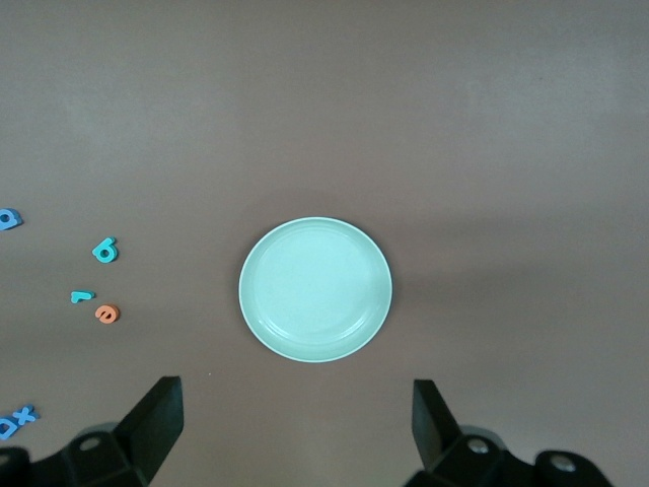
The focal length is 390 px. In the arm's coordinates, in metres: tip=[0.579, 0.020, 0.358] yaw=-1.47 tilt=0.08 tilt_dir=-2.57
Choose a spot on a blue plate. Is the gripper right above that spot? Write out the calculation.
Blue plate: at (316, 281)
Where the gripper would land: (305, 239)
Error right in the image ≈ 0.014 m
Error up in the image ≈ -0.059 m
Image right, in the arm's axes = (cos(yaw), sin(yaw)) = (cos(-1.47), sin(-1.47)) = (0.101, -0.995)
Image up, in the arm's axes = (-sin(yaw), cos(yaw)) = (0.995, 0.101)
Move = error right × image right + error up × image up = 0.014 × (0.101, -0.995) + (-0.059) × (0.995, 0.101) = (-0.057, -0.020) m
Target = tip + move = (0.579, 0.020) + (-0.057, -0.020) = (0.522, 0.000) m
Length of the move = √((-0.057)² + (-0.020)²) = 0.060 m
Lined up (within 0.02 m)? 0.060 ≥ 0.02, so no
